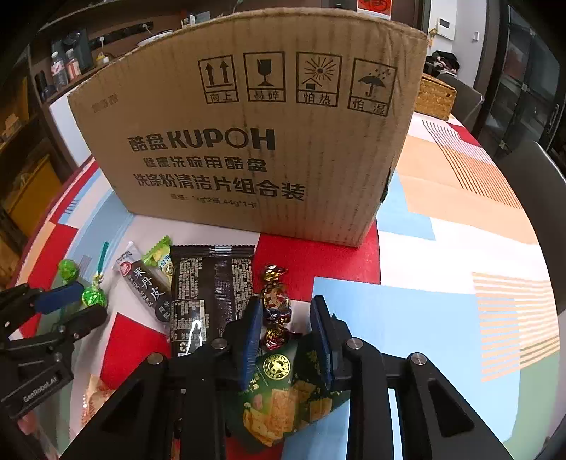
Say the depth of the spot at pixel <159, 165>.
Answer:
Roughly 123 millimeters
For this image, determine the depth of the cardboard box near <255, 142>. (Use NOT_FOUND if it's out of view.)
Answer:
Roughly 99 millimeters
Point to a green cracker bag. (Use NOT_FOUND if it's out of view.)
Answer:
<283, 396>
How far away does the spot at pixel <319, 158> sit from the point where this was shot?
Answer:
Roughly 101 millimeters
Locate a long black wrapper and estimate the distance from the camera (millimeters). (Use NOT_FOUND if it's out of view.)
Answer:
<212, 290>, 127 millimeters
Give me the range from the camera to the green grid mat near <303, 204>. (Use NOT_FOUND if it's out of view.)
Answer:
NOT_FOUND
